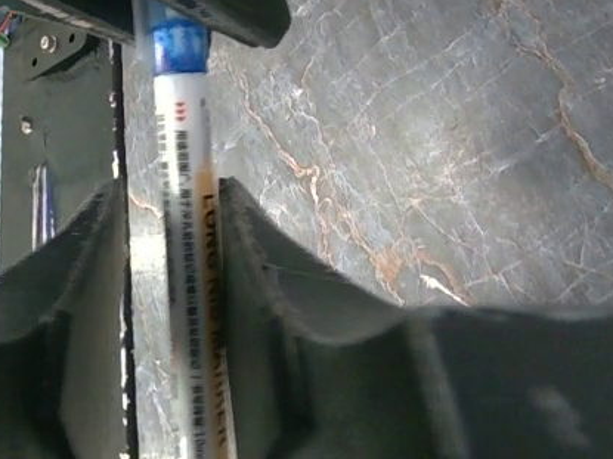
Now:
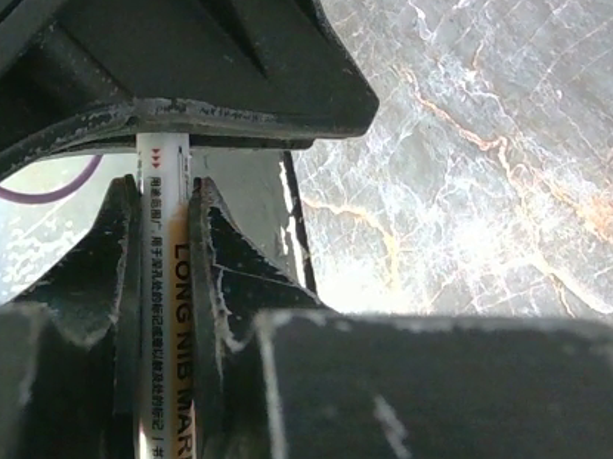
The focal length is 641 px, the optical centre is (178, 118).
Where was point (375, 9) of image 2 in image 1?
hidden
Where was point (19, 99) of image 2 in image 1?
moved
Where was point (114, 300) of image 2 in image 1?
on the gripper
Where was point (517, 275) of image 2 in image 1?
hidden
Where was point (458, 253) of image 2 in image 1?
hidden
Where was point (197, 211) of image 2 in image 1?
on the gripper
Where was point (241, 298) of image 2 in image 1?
on the gripper
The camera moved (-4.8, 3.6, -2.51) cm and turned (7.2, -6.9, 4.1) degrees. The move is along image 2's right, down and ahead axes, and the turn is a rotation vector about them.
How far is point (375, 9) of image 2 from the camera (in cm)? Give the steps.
Match in image 1: hidden, so can't triangulate
Depth by eye ≈ 33.0 cm
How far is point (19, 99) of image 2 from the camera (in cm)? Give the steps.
Match in image 1: it moved, so can't triangulate
Depth by eye ≈ 10.3 cm
